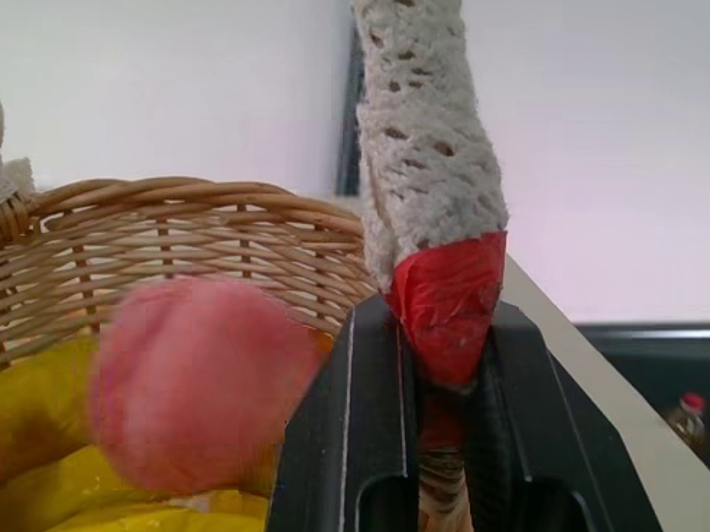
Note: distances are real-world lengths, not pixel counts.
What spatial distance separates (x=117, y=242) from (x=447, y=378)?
214 millimetres

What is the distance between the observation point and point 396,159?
7.0cm

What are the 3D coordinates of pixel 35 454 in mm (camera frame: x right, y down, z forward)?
(-118, 69, 209)

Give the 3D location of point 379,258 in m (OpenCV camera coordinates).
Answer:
(0.003, -0.001, 0.074)

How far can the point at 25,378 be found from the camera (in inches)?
8.86

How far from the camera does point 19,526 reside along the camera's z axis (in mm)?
182

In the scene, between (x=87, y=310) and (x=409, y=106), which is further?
(x=87, y=310)

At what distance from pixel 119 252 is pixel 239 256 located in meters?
0.052

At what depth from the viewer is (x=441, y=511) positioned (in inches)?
3.66

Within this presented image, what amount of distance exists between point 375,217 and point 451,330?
0.018 metres

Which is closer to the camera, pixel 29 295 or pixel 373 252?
pixel 373 252

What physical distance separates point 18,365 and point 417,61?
9.00 inches

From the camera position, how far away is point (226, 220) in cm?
24.6

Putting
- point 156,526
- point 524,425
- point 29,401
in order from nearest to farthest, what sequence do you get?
point 524,425, point 156,526, point 29,401

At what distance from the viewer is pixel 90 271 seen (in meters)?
0.252

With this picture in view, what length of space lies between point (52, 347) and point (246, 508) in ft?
0.418

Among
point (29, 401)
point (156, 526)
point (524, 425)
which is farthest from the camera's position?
point (29, 401)

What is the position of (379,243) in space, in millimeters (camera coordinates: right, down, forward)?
(3, -3, 73)

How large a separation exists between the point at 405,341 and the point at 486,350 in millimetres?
10

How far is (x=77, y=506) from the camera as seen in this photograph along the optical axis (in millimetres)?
184

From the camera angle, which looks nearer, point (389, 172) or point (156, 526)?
point (389, 172)

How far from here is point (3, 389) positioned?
0.220 m

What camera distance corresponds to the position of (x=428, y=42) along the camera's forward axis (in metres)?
0.072
